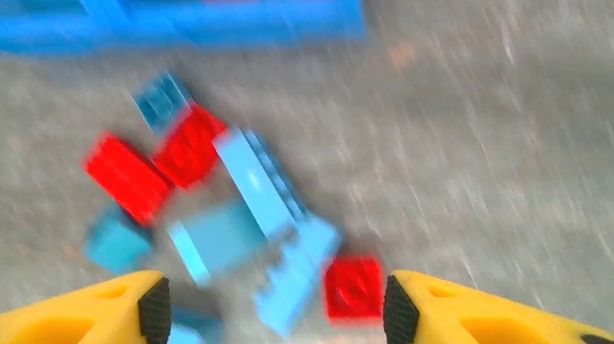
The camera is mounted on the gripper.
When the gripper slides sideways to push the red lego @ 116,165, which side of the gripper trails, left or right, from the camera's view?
Right.
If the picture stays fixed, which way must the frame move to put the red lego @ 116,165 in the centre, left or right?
Left.
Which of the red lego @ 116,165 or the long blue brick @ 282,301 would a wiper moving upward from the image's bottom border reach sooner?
The long blue brick.
